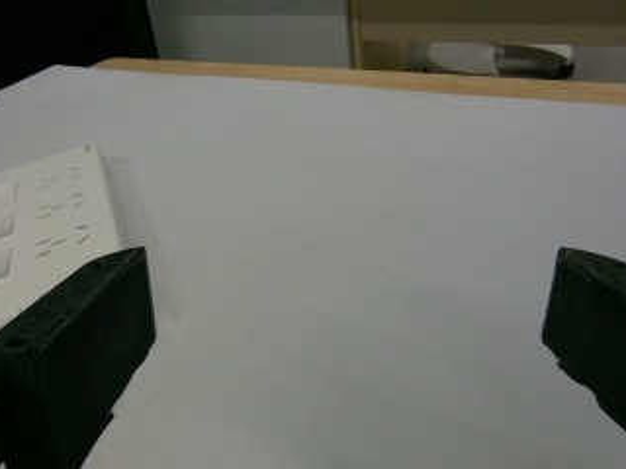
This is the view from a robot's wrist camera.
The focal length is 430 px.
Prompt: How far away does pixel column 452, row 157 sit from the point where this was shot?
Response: About 31.8 cm

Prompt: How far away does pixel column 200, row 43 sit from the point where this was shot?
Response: About 168.9 cm

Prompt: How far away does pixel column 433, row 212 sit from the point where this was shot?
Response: About 27.2 cm

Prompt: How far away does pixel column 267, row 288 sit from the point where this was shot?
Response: About 24.0 cm

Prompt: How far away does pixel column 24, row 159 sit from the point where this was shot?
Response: About 41.1 cm

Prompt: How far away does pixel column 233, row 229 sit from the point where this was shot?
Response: About 28.4 cm

